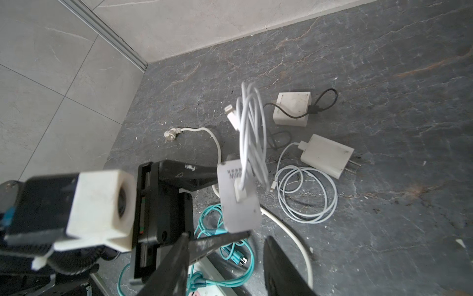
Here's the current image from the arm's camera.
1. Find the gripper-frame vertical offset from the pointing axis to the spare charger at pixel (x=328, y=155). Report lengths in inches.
1.4 inches down
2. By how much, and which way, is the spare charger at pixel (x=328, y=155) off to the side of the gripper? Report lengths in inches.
6.2 inches right
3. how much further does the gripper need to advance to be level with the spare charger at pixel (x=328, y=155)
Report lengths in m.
0.156 meters
